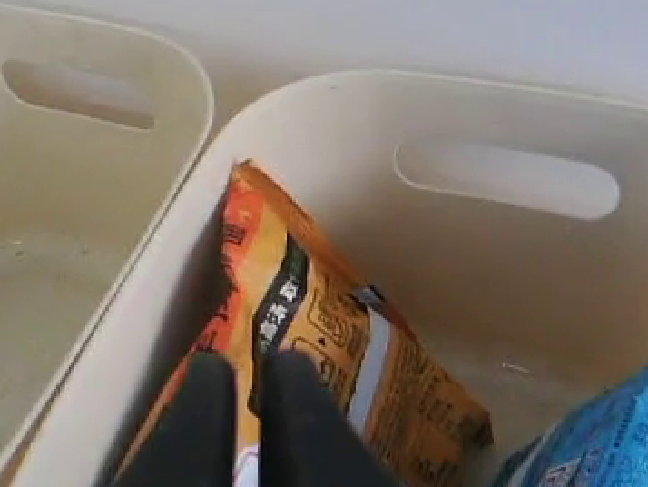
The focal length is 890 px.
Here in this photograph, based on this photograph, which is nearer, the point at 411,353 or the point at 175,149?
the point at 411,353

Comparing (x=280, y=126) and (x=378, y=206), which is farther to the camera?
(x=378, y=206)

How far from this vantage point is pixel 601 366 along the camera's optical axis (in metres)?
0.369

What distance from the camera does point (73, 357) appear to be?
0.796ft

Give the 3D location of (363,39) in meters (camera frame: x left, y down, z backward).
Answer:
(-0.014, -0.074, -0.320)

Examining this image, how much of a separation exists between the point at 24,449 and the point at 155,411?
0.041m

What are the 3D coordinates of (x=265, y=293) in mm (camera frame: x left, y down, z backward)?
(18, 15, -279)

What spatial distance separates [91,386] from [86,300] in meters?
0.197

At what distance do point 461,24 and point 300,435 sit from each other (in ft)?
0.753

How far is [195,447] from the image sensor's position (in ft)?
0.298

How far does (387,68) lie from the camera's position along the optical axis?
0.327m

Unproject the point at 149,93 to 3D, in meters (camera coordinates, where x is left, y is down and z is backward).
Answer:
(0.070, -0.060, -0.354)

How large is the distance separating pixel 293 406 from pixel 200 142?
0.667 feet

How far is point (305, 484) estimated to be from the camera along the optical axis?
0.086 m

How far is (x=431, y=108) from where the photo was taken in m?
0.314

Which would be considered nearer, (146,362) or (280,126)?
(146,362)

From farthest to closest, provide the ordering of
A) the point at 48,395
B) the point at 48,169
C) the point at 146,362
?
the point at 48,169, the point at 146,362, the point at 48,395

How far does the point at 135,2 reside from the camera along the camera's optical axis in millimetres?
347

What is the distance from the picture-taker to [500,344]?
0.387 meters

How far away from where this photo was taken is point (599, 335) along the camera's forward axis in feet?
1.175

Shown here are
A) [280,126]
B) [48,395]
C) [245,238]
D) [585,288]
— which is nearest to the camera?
[48,395]

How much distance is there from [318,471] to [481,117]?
0.238m

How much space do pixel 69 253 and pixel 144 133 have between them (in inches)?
4.06
